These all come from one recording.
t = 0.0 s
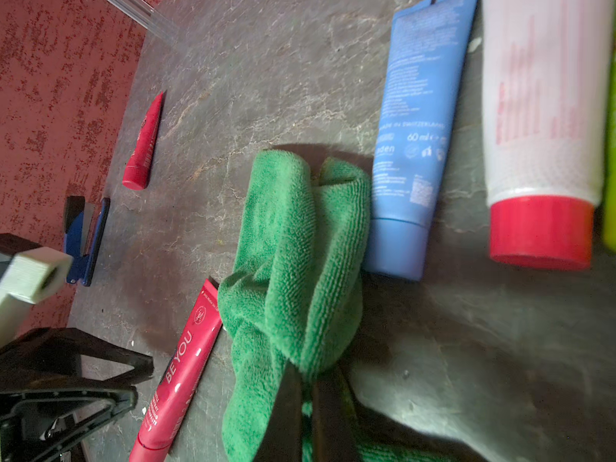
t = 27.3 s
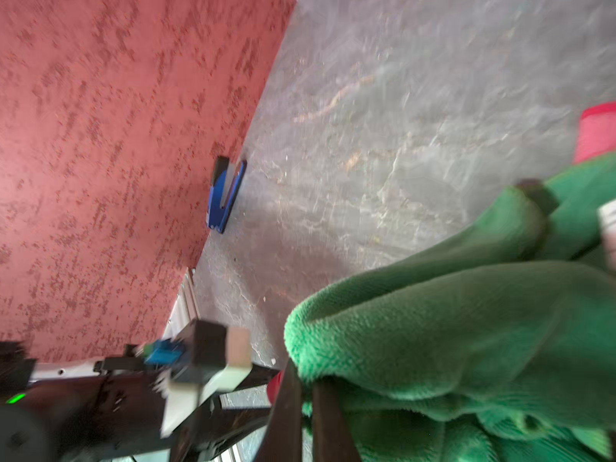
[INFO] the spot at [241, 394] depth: 359 mm
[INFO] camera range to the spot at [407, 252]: 219 mm
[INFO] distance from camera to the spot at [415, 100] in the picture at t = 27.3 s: 251 mm
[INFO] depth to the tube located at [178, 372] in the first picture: 218 mm
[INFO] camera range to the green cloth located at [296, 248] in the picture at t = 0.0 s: 117 mm
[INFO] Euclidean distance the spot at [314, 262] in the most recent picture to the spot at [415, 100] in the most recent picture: 191 mm
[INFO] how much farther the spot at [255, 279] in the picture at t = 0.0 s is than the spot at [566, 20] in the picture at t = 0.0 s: 70 mm
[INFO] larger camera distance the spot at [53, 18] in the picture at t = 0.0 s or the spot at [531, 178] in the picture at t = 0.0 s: The spot at [53, 18] in the picture at t = 0.0 s
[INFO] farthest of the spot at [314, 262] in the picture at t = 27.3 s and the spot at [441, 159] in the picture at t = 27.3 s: The spot at [314, 262] in the picture at t = 27.3 s
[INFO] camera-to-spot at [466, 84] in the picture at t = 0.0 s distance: 133 mm
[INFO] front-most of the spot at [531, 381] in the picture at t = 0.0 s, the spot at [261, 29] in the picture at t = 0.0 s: The spot at [531, 381] in the picture at t = 0.0 s
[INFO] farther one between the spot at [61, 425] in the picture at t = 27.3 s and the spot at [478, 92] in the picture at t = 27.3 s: The spot at [478, 92] in the picture at t = 27.3 s
